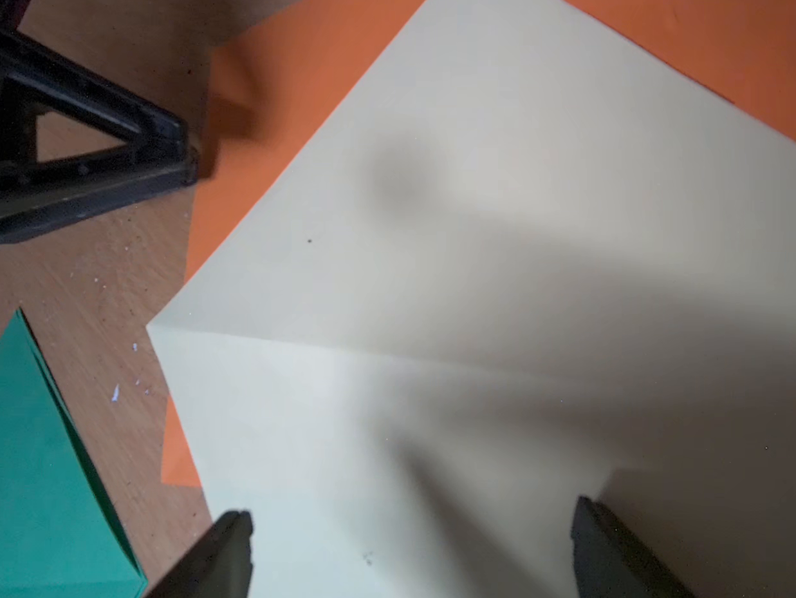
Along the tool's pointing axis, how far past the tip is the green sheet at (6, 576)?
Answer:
Approximately 5.7 centimetres
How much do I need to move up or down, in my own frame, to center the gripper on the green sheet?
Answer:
Down 11.1 centimetres
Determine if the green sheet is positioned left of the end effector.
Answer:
Yes
